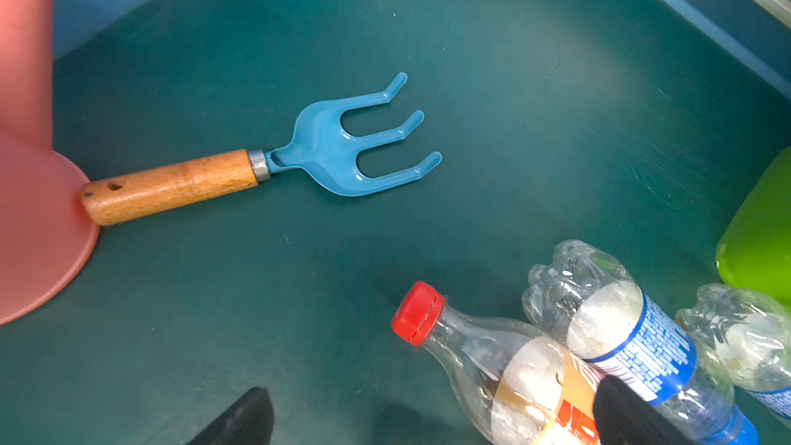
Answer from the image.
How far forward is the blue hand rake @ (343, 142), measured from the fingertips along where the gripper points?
~15.4 cm
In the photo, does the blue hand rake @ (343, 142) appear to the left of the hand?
yes
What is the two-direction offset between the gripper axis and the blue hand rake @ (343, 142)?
left 5.6 cm and up 2.8 cm
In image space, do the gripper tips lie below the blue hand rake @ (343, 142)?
yes
